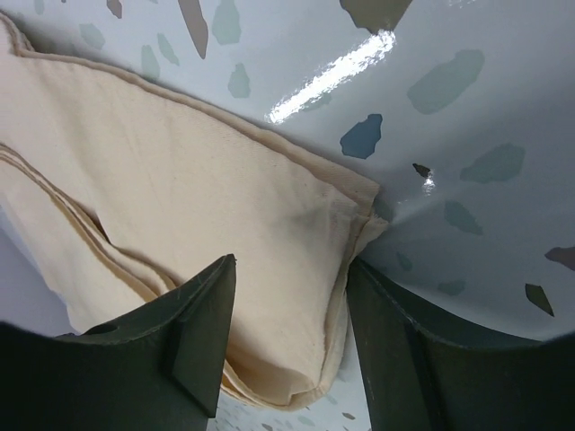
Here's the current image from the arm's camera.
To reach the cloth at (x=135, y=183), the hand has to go left.
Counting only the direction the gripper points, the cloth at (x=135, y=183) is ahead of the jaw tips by 73 millimeters.
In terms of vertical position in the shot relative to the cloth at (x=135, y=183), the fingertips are further down.
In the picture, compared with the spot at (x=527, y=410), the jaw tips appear higher.
